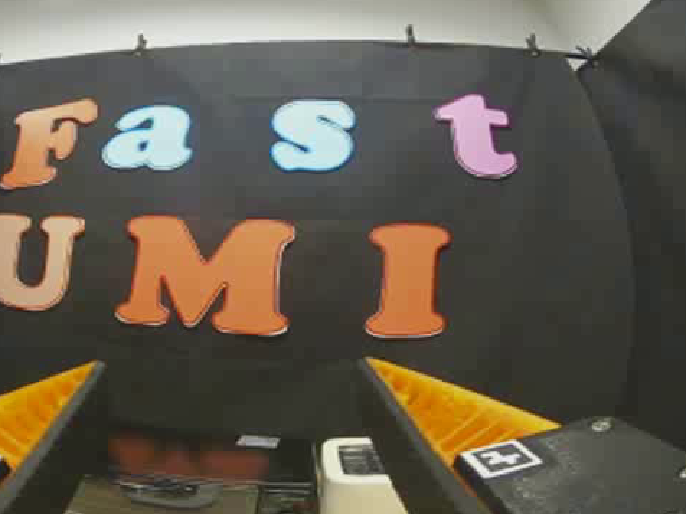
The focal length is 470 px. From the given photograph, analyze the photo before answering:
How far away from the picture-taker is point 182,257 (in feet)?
3.200

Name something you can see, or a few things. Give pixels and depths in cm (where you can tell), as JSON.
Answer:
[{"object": "black toaster oven", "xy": [196, 503]}, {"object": "white box-shaped appliance", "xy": [361, 488], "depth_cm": 46.5}]

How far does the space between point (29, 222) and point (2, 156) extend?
265 mm

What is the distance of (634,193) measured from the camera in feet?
3.303

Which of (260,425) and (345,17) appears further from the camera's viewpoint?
(345,17)

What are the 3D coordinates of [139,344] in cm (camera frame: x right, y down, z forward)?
(-42.8, 22.9, 93.6)

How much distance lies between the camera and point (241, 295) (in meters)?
0.968

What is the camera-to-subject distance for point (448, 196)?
3.411ft

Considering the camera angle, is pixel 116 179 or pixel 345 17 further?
pixel 345 17

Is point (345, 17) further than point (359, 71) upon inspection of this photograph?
Yes

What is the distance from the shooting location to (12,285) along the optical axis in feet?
3.075

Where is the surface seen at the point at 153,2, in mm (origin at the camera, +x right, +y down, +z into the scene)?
(-741, -1216, 1568)

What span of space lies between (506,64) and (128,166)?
1.033m

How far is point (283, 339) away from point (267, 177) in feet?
1.328

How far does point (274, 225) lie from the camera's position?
3.283 ft

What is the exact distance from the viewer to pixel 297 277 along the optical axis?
3.224 ft

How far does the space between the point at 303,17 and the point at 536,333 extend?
1.544 m

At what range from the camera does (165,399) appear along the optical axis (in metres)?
0.918
